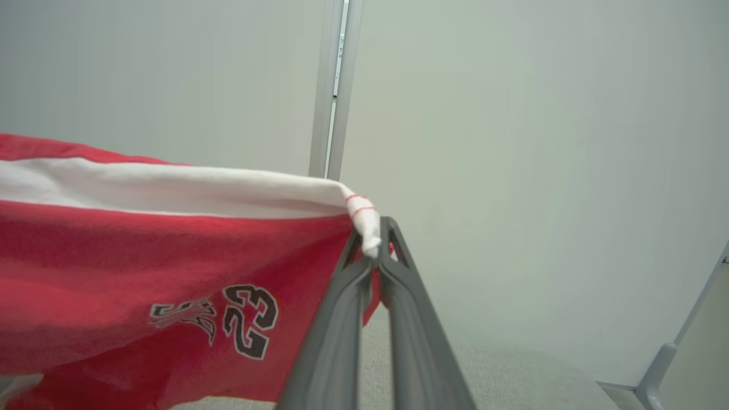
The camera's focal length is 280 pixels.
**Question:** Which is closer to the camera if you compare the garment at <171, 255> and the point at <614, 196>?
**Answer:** garment at <171, 255>

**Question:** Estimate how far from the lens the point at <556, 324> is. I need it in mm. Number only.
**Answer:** 732

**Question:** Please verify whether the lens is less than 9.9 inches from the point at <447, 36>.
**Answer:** No

